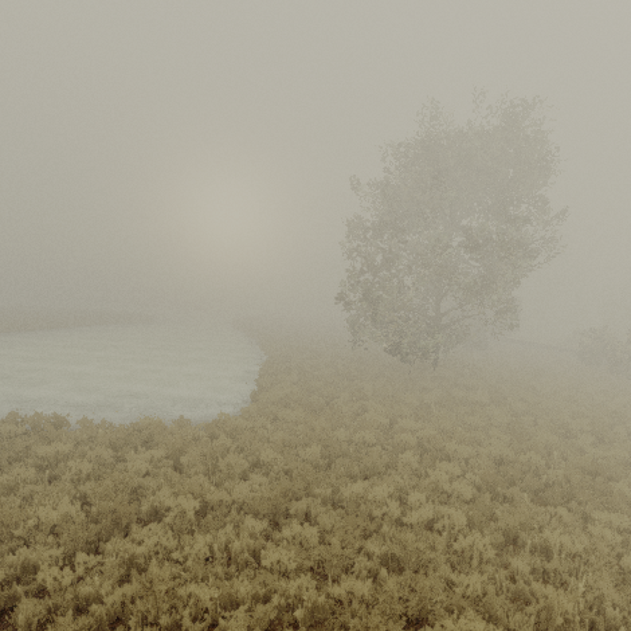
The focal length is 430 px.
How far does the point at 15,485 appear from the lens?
27.8 feet

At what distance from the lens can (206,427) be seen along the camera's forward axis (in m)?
12.2

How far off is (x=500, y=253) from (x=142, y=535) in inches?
686

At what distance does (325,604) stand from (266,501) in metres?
2.85

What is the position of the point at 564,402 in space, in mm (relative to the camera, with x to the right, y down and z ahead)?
(10625, 3727, 17061)

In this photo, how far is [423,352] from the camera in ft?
69.5

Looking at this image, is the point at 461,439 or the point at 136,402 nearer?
the point at 461,439

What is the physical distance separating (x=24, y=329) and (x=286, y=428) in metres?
32.0

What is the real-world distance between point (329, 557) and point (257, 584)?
3.82ft

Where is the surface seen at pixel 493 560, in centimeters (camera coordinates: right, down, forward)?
(271, 374, 607)

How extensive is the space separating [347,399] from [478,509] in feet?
28.8

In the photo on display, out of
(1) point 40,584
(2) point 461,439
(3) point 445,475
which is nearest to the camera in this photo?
(1) point 40,584

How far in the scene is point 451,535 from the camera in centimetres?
725

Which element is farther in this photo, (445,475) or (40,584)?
(445,475)

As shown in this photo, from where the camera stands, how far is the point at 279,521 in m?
7.73

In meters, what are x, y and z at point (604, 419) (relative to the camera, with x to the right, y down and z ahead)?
(10.44, 3.78, 14.25)

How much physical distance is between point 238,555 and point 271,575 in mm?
966

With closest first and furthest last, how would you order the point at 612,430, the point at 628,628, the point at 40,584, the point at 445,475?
the point at 628,628, the point at 40,584, the point at 445,475, the point at 612,430

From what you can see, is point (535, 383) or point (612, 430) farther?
point (535, 383)

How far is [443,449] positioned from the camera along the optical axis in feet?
36.0
